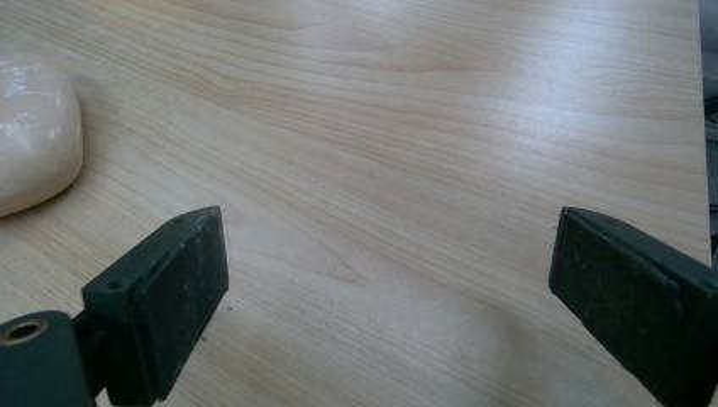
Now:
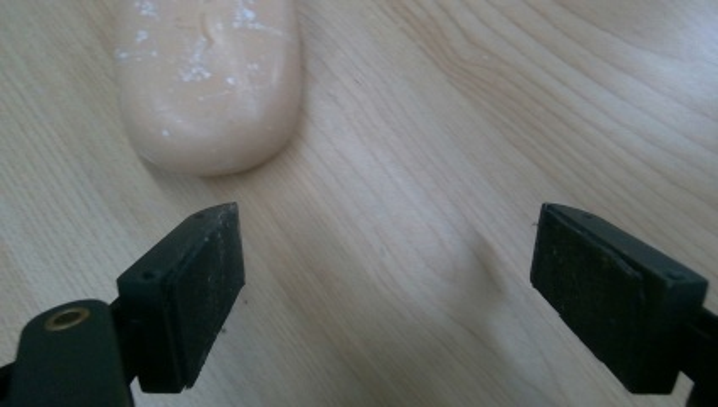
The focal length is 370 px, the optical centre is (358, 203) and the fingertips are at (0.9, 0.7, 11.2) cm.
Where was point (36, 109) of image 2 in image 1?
out of view
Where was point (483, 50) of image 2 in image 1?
[239, 80]
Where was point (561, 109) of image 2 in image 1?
[304, 95]
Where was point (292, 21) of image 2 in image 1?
[66, 89]
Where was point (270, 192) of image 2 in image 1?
[74, 218]
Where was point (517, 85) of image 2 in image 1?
[268, 92]
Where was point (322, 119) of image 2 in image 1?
[114, 155]
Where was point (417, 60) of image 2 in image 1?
[189, 99]
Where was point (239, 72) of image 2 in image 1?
[9, 120]
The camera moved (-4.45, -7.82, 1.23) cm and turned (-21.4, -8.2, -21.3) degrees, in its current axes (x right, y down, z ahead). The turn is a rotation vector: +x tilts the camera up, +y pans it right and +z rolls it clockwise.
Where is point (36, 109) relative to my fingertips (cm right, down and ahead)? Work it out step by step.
In image 1: out of view, so can't triangulate
Depth ~ 13.0 cm
Right of the camera ~ -11.5 cm
Down from the camera ~ -3.3 cm
From the fingertips = (right, down, depth) - fingertips = (-11.5, -3.3, 13.0) - (0.9, 0.7, 11.2) = (-12.4, -4.0, 1.8) cm
If I closed now, would that point be between the fingertips? no
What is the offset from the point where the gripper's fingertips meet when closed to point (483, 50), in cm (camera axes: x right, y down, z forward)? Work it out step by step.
In image 1: (239, 80)
Lens distortion: small
With the camera's turn undone = (239, 80) rotated by (21.4, 8.2, 21.3) degrees = (365, -131)
Shift in y = -131 - 50 = -181 px
Pixels from centre = -131 - 203 = -334 px
Depth = (focal length * move down - pixels from centre * move ahead) / shift = (370 * (-7.82) - (-334) * 1.23) / (-181) = (-2893.4 - (-410.82)) / (-181) = -2482.58 / (-181) = 13.7 cm
Right of the camera = (x - centre x) * depth / focal length = (483 - 358) * 13.7 / 370 = 4.6 cm
Down from the camera = (y - centre y) * depth / focal length = (50 - 203) * 13.7 / 370 = -5.7 cm
From the fingertips = (right, down, depth) - fingertips = (4.6, -5.7, 13.7) - (0.9, 0.7, 11.2) = (3.7, -6.4, 2.5) cm
If I closed now, would that point be between the fingertips? no
